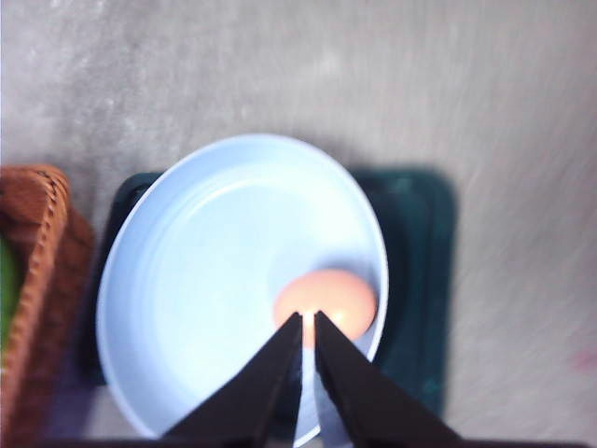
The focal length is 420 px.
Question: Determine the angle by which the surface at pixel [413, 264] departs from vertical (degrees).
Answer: 87 deg

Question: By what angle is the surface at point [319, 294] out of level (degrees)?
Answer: 9 deg

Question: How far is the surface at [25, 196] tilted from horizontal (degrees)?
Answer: 60 deg

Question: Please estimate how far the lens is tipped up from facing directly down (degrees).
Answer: 28 deg

